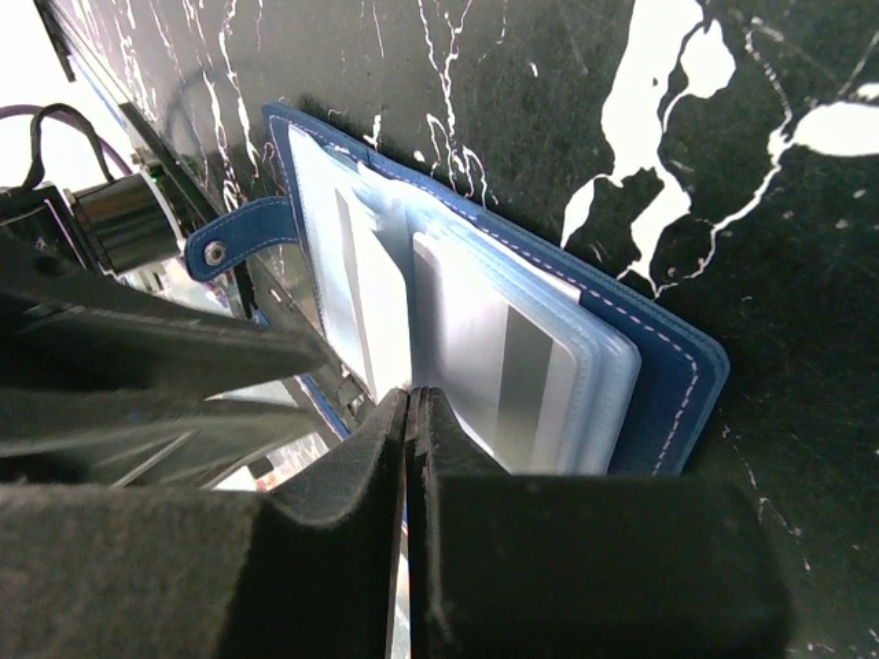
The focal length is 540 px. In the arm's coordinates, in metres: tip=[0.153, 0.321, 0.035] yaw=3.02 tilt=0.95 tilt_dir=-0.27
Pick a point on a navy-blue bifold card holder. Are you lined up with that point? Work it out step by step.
Navy-blue bifold card holder: pixel (566, 371)
Spot straight below the gripper: (437, 380)
Error right in the picture ≈ 0.040 m
Error up in the picture ≈ 0.040 m
Picture right, in the arm's axes = (cos(yaw), sin(yaw)) = (cos(3.02), sin(3.02)) = (-0.993, 0.121)
Picture up, in the arm's axes = (-sin(yaw), cos(yaw)) = (-0.121, -0.993)
Move = error right · picture right + error up · picture up = 0.040 · (-0.993, 0.121) + 0.040 · (-0.121, -0.993) = (-0.045, -0.035) m
Goal = tip + move = (0.153, 0.321) + (-0.045, -0.035) = (0.108, 0.286) m
Distance to move = √((-0.045)² + (-0.035)²) = 0.057 m
Lined up (within 0.02 m)? 0.057 ≥ 0.02, so no
